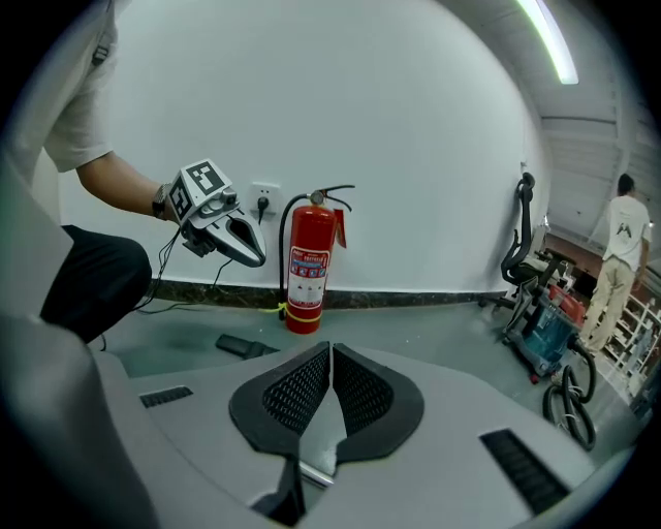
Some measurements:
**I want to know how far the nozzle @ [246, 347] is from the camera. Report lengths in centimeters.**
39.1 centimeters

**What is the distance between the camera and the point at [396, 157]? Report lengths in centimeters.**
48.4 centimeters

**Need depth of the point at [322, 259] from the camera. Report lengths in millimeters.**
439 millimeters

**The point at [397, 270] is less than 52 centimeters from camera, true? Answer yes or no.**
no

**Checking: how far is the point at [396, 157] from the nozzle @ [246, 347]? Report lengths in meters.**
0.809 meters

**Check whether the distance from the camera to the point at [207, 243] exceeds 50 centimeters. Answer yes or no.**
no

